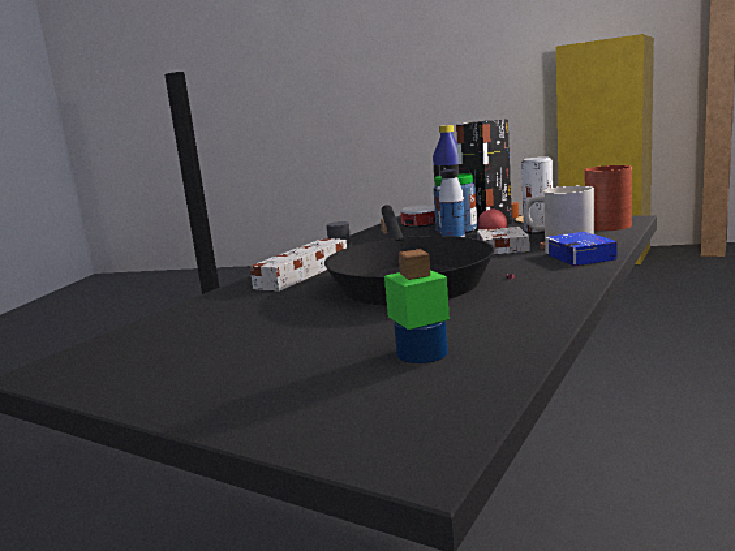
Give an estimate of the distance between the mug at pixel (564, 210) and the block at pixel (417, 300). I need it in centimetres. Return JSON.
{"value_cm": 50.5}
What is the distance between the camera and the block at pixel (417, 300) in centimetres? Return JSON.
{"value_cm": 58.9}
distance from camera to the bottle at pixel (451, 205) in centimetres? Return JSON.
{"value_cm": 107.8}
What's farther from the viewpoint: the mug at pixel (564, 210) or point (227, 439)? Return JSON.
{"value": "mug at pixel (564, 210)"}
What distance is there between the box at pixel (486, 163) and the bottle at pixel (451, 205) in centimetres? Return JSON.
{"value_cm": 15.1}
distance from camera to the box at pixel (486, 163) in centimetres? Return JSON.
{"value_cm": 117.0}
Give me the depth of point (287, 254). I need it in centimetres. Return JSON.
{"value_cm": 97.9}
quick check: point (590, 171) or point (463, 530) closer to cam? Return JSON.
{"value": "point (463, 530)"}
